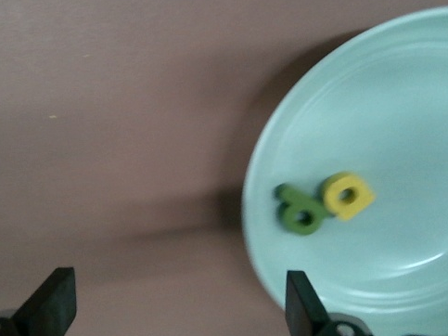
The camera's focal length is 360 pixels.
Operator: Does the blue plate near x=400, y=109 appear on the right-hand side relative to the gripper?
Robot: yes
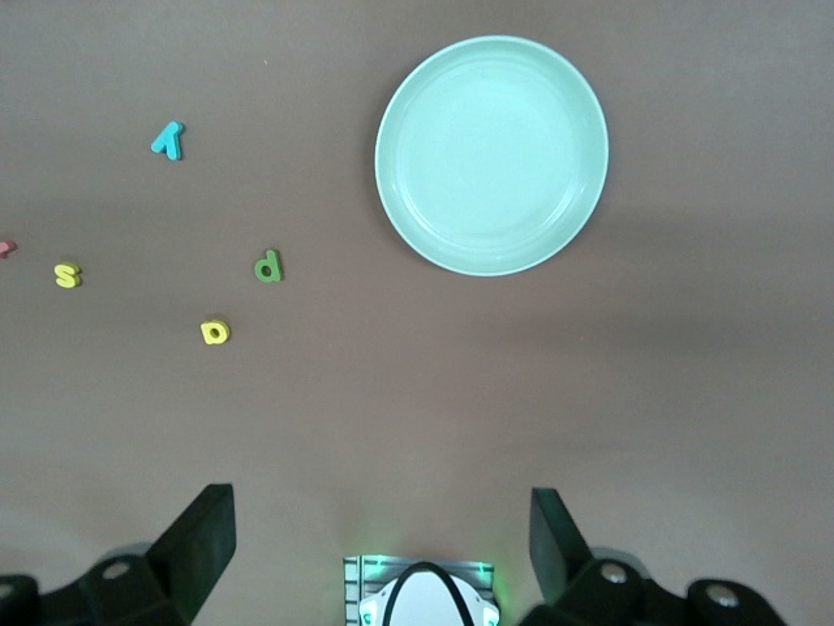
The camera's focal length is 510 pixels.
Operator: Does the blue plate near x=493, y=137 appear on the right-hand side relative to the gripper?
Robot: yes
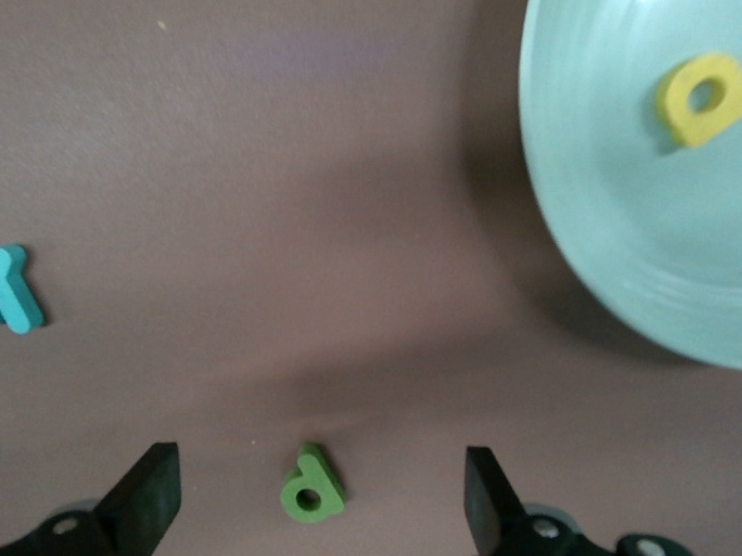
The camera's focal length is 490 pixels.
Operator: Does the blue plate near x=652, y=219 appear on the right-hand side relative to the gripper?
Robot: yes
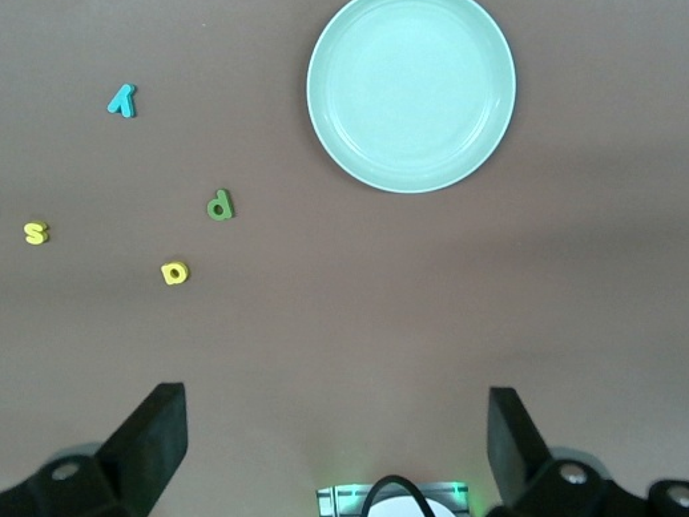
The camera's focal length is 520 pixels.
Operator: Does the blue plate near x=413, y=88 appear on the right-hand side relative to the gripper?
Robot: yes
